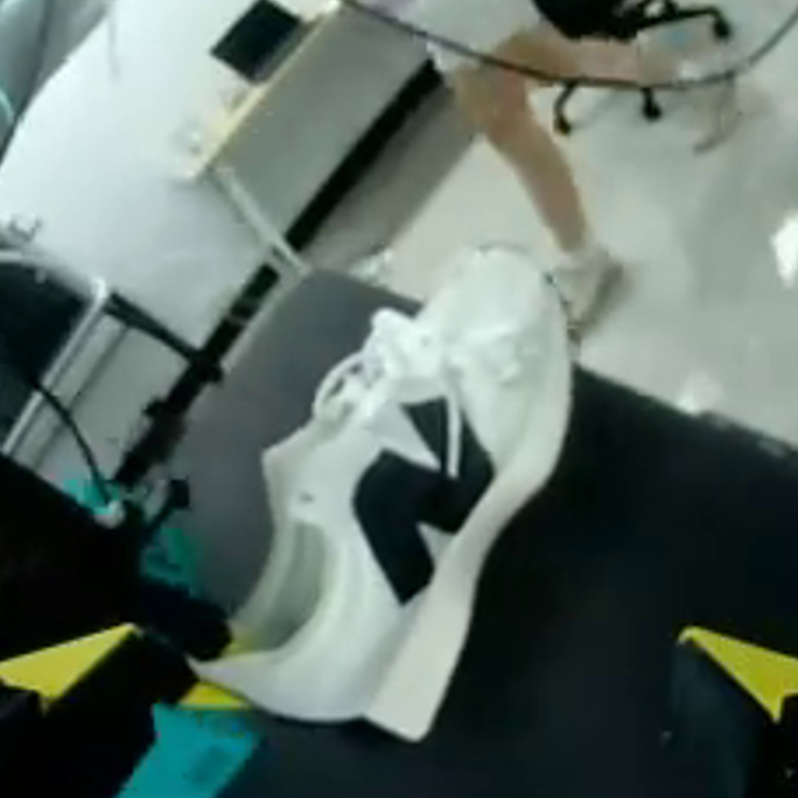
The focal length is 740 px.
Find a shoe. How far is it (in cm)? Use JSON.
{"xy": [432, 435], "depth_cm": 36.5}
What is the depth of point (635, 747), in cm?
34.4
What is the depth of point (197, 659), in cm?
32.1
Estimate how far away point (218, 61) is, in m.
2.758
